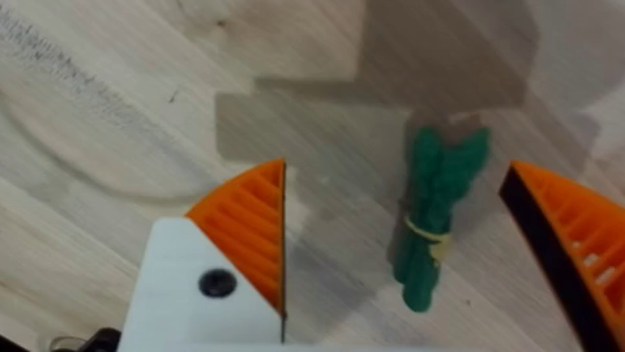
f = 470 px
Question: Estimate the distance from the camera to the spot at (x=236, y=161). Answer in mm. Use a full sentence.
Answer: The distance between the lens and the spot at (x=236, y=161) is 239 mm.

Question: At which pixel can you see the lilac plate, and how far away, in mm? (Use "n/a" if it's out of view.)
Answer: n/a

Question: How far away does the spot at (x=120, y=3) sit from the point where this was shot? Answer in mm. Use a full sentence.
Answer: From the viewpoint of this photo, the spot at (x=120, y=3) is 209 mm away.

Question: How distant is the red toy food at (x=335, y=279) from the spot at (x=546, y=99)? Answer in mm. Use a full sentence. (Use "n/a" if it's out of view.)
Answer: n/a

